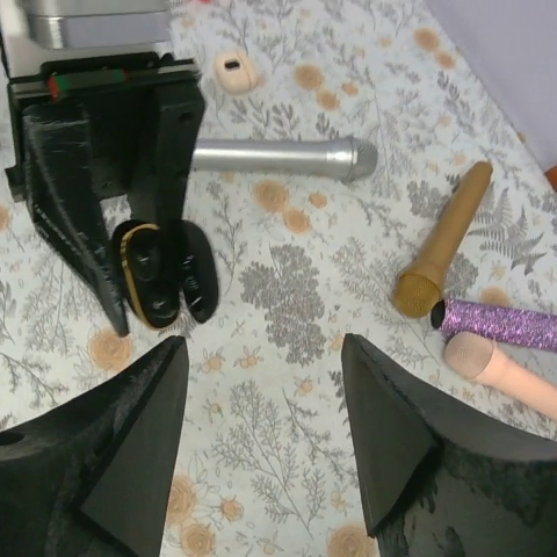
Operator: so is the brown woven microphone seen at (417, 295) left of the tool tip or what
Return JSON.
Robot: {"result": false}
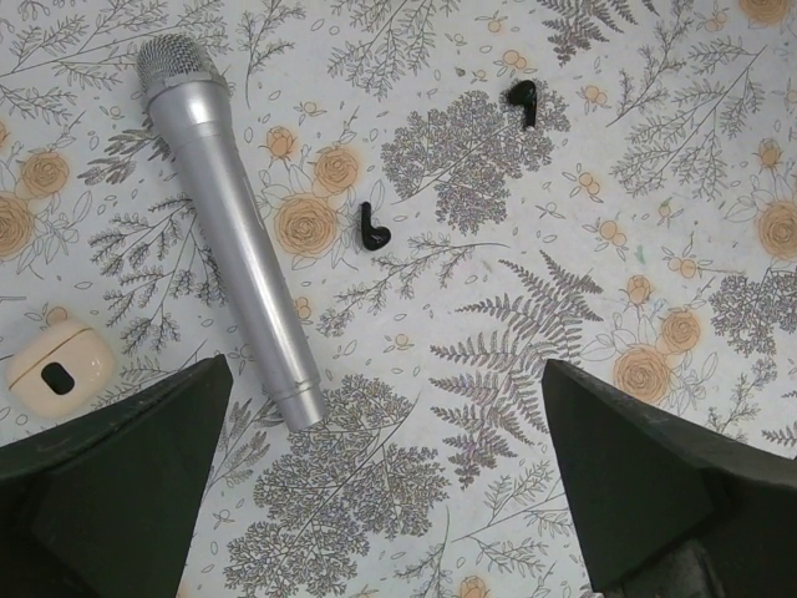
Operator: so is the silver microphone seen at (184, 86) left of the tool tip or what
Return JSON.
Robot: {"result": true}
